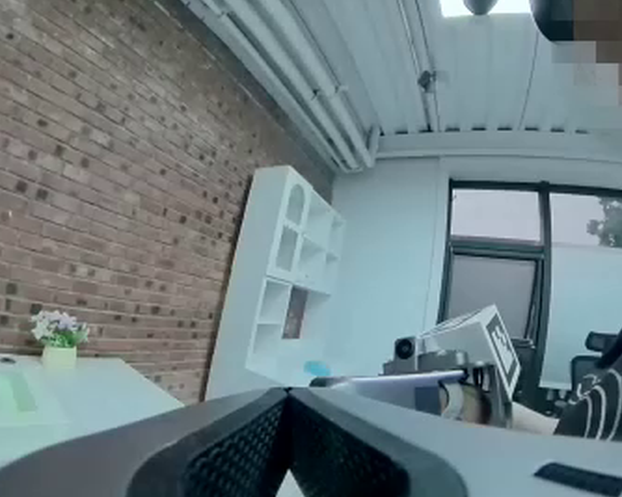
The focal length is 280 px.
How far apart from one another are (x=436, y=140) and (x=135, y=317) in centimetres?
281.1

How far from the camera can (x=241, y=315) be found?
1469 millimetres

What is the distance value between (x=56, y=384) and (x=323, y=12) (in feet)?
7.715

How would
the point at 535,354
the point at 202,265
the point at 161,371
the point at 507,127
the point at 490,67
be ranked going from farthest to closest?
the point at 507,127 > the point at 535,354 > the point at 490,67 > the point at 202,265 > the point at 161,371

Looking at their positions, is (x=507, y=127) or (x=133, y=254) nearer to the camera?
(x=133, y=254)

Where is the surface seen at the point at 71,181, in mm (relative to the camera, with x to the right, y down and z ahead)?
(-906, -258, 839)

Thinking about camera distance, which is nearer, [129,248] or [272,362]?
[129,248]

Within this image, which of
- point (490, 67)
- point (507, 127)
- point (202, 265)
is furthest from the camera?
point (507, 127)

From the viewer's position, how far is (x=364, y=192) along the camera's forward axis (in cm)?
273.5

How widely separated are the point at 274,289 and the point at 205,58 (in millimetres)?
1402

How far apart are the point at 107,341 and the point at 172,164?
88.2cm

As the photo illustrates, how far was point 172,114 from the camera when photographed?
1.217 m

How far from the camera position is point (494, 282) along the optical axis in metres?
2.345

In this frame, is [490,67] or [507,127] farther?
[507,127]

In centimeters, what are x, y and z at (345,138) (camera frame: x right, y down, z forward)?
(31.1, -97.2, 237.4)

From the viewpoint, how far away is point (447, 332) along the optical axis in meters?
0.207

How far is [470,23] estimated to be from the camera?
1389 mm

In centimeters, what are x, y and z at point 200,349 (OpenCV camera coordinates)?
(-62.8, 57.9, 147.5)

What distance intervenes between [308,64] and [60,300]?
5.860 feet

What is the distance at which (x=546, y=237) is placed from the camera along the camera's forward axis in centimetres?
221.9

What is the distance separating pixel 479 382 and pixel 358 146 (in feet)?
7.840

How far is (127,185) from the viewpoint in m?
1.056

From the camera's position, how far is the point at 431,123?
243.1cm
